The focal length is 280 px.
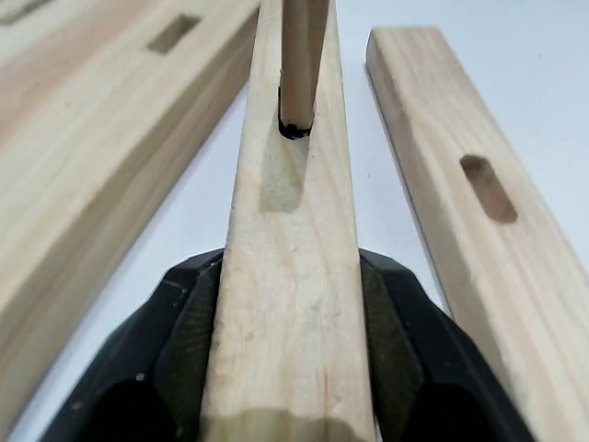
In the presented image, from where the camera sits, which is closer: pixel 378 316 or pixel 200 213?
pixel 378 316

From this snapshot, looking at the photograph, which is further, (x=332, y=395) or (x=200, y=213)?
(x=200, y=213)

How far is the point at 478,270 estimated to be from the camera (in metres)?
0.084

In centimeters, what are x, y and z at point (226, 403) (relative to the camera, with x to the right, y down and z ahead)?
(-1.5, 3.8, 6.5)

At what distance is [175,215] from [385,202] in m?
0.088

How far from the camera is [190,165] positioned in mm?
129

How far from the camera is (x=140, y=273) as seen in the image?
4.01 inches

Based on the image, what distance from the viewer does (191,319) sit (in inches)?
2.51

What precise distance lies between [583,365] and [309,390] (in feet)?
0.242

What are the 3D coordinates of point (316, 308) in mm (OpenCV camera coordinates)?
(6, 19, 75)

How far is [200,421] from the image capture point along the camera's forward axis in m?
0.064

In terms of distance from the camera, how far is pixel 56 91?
0.378 feet

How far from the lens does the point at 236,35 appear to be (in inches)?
5.63

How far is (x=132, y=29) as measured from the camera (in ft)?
0.459

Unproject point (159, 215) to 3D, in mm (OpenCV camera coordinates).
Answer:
(-55, -9, 115)

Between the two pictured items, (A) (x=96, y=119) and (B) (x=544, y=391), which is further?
(A) (x=96, y=119)

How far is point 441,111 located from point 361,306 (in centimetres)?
9.7

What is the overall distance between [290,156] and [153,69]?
81 mm

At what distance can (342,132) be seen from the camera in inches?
4.05

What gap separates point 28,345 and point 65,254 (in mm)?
27

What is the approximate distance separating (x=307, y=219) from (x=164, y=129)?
0.233ft
